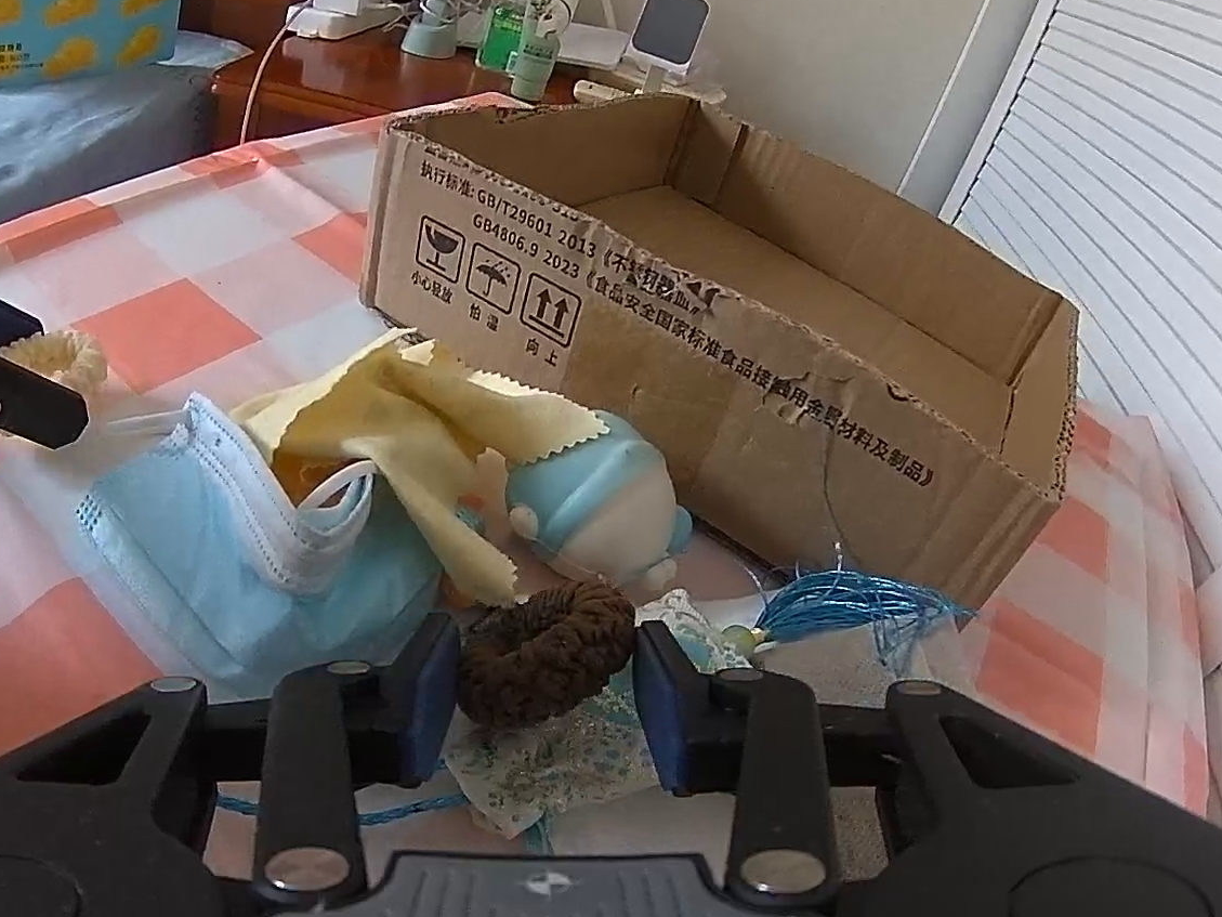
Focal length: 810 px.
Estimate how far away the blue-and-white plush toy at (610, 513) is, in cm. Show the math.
Actual size: about 4.1 cm
Opposite edges: (543, 558), (669, 475)
Apparent size = sqrt((669 - 543)^2 + (558 - 475)^2) = 151 px
Distance = focal length * actual size / apparent size = 810 * 4.1 / 151 = 22.0 cm
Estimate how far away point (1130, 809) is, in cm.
5.5
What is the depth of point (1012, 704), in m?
0.23
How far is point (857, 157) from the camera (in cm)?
98.4
